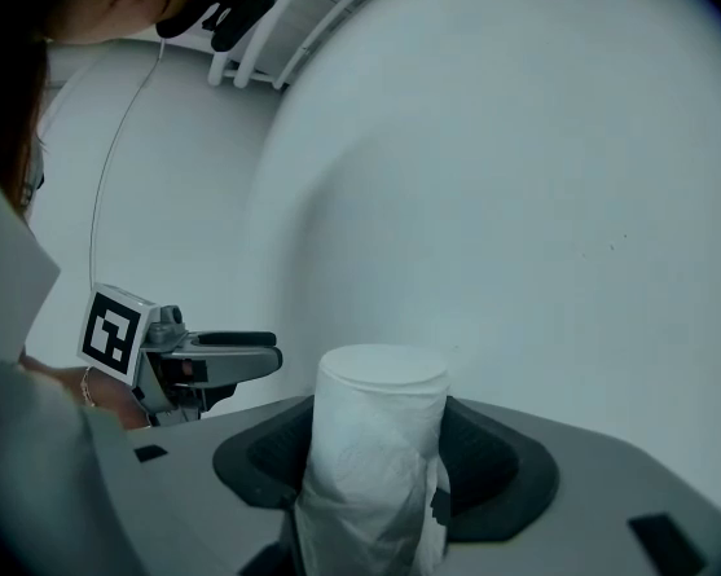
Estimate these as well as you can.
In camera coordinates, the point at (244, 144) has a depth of 93.8 centimetres.
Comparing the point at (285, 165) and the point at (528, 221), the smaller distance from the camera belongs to the point at (528, 221).
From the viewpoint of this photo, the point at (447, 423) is 6.6 centimetres away.
